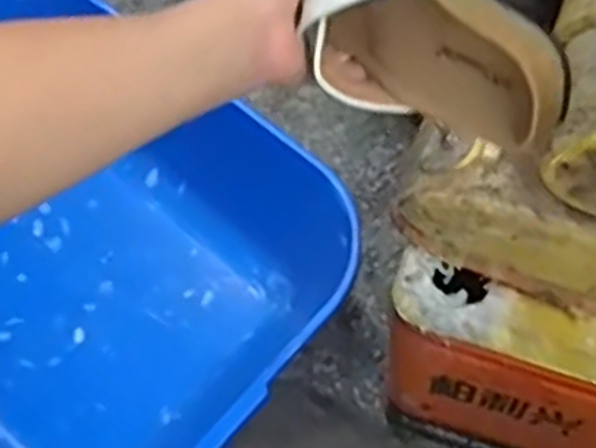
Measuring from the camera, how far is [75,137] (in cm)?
40.0

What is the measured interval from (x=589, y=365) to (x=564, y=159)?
18.9cm

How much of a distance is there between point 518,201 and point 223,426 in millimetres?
367

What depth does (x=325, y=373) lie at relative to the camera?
3.312 ft

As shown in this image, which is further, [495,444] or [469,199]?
[495,444]

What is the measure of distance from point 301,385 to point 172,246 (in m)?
0.24

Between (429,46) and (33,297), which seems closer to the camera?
(429,46)

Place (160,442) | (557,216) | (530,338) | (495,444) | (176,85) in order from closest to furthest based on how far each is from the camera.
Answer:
(176,85), (557,216), (530,338), (495,444), (160,442)

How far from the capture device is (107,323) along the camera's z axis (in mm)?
1052

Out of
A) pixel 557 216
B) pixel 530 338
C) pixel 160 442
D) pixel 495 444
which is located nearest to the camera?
pixel 557 216

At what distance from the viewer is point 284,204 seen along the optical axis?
1.06m

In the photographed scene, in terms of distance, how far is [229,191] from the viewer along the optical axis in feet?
3.59

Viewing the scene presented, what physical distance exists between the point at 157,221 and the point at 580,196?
0.64 metres

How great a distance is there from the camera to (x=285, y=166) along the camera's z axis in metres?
1.07

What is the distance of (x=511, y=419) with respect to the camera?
31.32 inches

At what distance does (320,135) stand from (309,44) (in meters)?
0.63

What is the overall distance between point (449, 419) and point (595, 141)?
41.8 cm

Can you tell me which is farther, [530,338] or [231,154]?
[231,154]

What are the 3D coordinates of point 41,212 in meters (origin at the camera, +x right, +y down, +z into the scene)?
(-0.318, -0.015, 1.118)

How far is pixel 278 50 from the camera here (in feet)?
1.65

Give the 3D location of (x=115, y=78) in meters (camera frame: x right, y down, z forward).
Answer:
(-0.084, -0.067, 0.412)

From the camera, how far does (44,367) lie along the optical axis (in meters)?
1.04

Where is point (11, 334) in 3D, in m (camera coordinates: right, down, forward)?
(-0.335, 0.129, 1.057)
